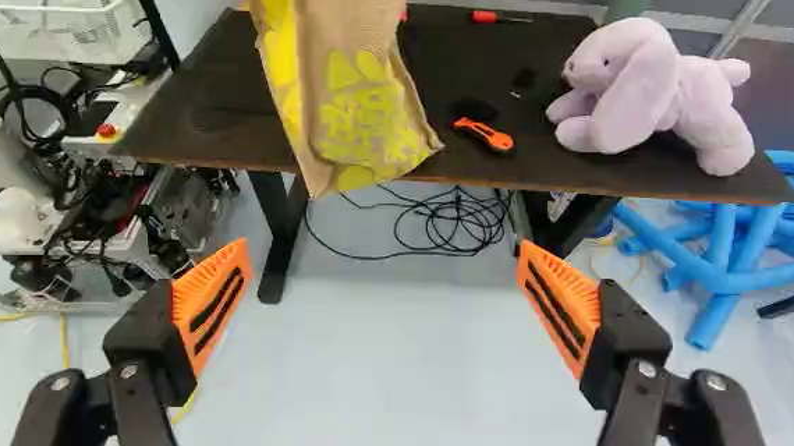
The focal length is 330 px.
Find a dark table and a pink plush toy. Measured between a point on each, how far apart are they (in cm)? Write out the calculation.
Dark table: pixel (205, 105), depth ≈ 58.7 cm
Pink plush toy: pixel (651, 98), depth ≈ 44.4 cm
Difference across the image ≈ 67.5 cm
Depth difference = 58.7 - 44.4 = 14.3 cm
Straight-line distance = √(difference across the image² + depth difference²) = √(67.5² + 14.3²) = 69.0 cm
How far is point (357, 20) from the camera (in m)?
0.273
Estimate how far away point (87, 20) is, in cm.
67.7
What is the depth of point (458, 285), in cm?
104.2
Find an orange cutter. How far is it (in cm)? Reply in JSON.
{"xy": [485, 135], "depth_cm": 54.1}
